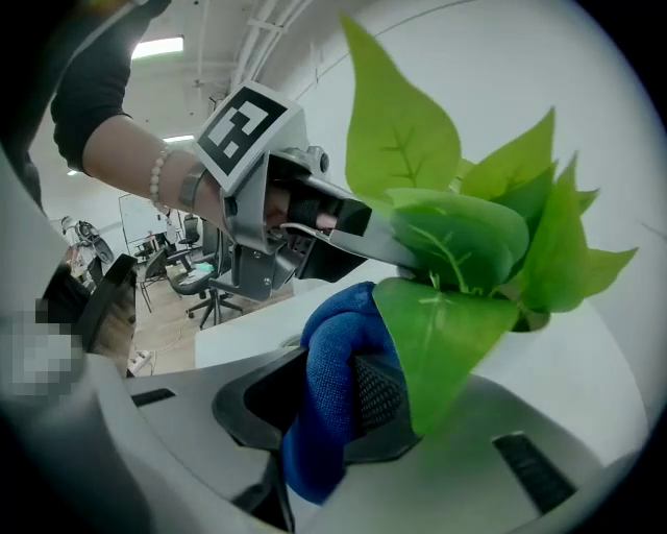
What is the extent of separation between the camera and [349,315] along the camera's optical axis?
76mm

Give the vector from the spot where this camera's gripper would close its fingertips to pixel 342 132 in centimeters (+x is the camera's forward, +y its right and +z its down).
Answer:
(84.8, 7.7, -103.1)

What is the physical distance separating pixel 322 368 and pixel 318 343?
11 millimetres

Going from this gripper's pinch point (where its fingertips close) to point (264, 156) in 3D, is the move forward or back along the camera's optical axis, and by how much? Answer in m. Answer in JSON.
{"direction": "back", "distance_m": 0.022}

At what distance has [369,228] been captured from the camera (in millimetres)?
101

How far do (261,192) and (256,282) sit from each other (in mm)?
74

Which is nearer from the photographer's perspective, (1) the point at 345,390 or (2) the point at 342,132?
(1) the point at 345,390

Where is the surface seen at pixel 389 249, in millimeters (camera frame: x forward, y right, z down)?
(102, 38, -11)

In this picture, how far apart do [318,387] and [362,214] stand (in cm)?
9.8

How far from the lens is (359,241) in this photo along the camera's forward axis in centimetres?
10.3

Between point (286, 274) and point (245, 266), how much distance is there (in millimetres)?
37

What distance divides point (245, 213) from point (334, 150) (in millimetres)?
1308

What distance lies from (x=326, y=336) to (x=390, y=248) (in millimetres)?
68

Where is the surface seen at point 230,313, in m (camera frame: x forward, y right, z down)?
(1.397, -1.018, 0.464)

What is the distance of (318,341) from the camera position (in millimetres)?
68

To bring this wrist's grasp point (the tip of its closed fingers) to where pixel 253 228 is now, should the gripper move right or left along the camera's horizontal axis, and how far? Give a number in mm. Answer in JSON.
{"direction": "left", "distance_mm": 46}

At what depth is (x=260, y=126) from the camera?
0.259ft

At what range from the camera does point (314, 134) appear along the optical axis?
1187 mm

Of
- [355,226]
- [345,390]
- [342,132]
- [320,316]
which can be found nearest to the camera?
[345,390]

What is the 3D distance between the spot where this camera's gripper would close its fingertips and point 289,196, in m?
0.106

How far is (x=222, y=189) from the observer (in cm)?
9.1

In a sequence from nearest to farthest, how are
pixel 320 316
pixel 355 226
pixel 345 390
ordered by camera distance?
pixel 345 390, pixel 320 316, pixel 355 226

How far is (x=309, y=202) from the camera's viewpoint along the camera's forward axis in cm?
10.5

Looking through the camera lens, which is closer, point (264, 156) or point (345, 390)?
point (345, 390)

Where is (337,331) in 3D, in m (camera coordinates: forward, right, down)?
(0.070, 0.002, 0.029)

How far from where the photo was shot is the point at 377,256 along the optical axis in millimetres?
103
